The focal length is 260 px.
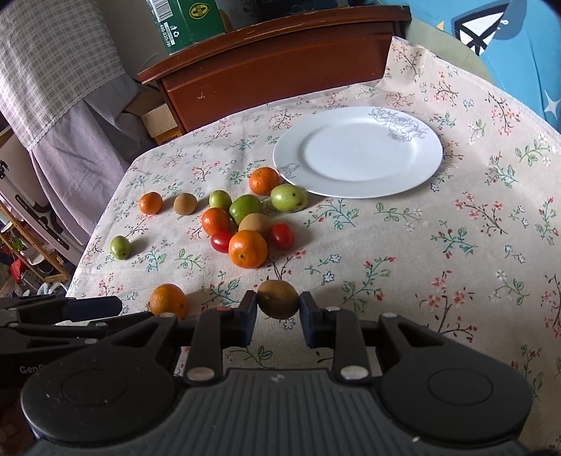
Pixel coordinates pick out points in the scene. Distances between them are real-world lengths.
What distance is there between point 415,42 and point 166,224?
0.488 m

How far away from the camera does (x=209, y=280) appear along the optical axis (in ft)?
0.753

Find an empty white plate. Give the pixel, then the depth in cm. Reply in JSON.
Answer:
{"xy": [357, 150], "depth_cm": 29.3}

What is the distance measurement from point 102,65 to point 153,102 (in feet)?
0.708

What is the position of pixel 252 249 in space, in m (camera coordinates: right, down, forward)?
(-0.020, 0.011, 0.208)

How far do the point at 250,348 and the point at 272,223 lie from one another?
0.121 meters

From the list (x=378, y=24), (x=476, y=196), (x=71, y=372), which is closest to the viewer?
(x=71, y=372)

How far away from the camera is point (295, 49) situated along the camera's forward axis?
36.1 centimetres

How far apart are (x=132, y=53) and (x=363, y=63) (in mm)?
764

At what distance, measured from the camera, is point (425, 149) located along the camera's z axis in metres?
0.253

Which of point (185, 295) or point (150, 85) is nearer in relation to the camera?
point (185, 295)

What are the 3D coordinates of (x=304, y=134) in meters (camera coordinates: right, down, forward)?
(0.037, -0.138, 0.337)

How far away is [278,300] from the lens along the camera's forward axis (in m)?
0.136

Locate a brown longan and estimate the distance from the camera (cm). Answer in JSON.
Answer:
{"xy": [278, 298], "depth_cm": 13.7}

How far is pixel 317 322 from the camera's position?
9.6cm

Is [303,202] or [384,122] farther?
[384,122]

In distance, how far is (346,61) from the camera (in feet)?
1.231

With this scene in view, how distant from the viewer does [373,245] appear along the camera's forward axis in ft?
0.675

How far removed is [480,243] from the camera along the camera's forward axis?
6.73 inches
